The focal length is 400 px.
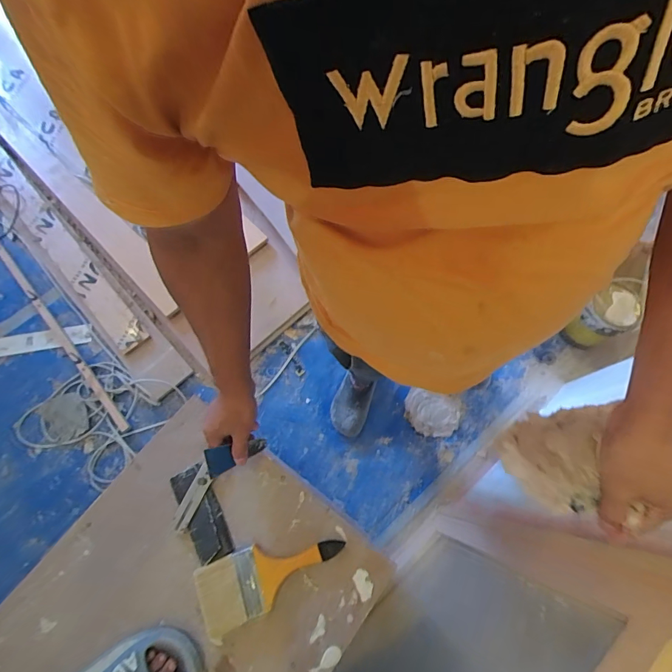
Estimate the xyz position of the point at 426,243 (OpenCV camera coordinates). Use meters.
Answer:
(0.056, -0.057, 0.247)

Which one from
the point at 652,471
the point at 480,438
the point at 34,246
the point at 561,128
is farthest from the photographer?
the point at 34,246

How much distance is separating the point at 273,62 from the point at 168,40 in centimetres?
4.5

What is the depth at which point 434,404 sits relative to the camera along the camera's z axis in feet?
4.32

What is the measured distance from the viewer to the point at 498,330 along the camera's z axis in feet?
1.01

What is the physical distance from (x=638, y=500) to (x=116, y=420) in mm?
1424

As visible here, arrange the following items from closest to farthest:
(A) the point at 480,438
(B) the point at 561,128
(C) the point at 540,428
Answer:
1. (B) the point at 561,128
2. (C) the point at 540,428
3. (A) the point at 480,438

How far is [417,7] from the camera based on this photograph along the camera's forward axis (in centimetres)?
13.8

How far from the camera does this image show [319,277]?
0.41 m

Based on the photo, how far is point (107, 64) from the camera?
17.4 centimetres

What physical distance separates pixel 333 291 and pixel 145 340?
4.013 ft

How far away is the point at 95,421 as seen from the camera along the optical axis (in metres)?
1.36

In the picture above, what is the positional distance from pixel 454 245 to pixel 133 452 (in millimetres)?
1349

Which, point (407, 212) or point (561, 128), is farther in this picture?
point (407, 212)

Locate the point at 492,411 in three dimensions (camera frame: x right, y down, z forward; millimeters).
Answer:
(521, 250, 1331)

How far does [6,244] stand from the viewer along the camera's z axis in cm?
164.6

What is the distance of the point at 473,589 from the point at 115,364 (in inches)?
52.56

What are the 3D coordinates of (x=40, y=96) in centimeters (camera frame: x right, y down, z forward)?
(-137.9, -111.8, 186.5)

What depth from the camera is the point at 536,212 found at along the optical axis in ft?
0.67

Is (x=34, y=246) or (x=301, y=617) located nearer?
(x=301, y=617)

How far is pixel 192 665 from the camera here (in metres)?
0.58

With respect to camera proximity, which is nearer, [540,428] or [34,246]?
[540,428]

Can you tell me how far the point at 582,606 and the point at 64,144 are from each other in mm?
2169
